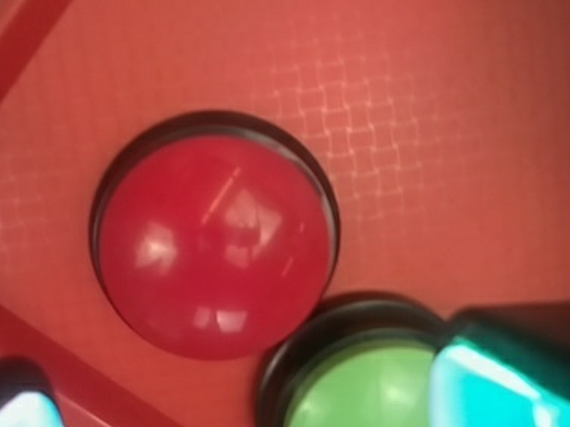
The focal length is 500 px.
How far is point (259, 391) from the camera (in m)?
0.182
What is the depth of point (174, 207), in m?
0.147
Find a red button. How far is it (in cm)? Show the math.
Position in the image: (215, 231)
Endpoints: (96, 244), (336, 244)
Span in the image = 336 - 96 = 240 px
Actual span ≈ 7.4 cm
Distance = focal length × actual span / span in the image = 500 × 7.4 / 240 = 15.4 cm
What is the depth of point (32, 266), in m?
0.182
